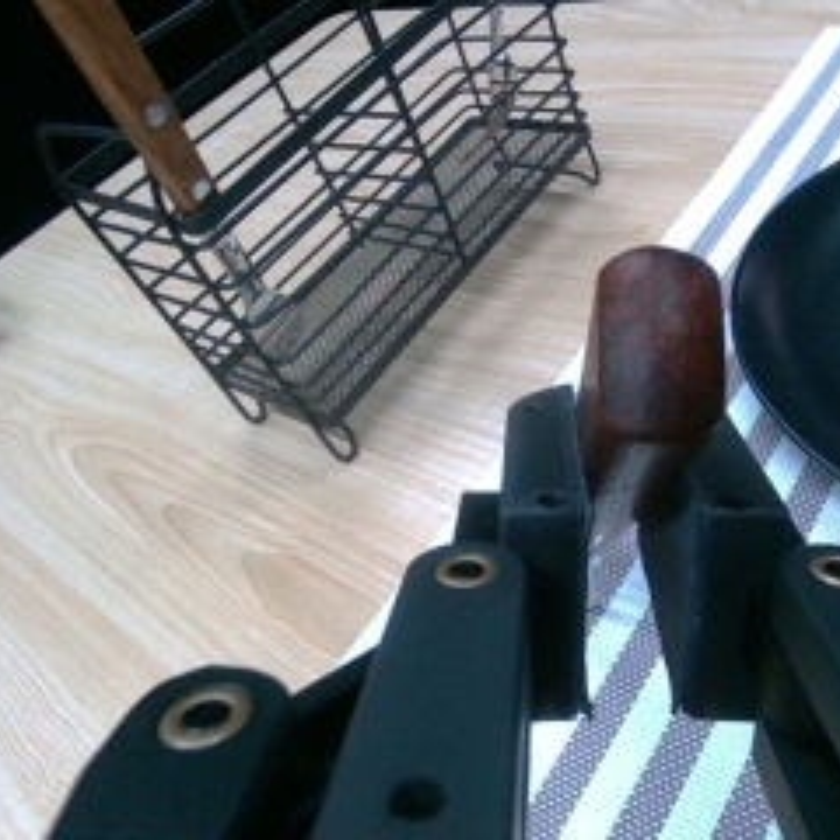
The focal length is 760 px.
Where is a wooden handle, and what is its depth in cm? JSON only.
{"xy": [173, 152], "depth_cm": 21.2}
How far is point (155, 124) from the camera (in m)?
0.204
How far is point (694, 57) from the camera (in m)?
0.467
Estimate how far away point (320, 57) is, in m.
0.665
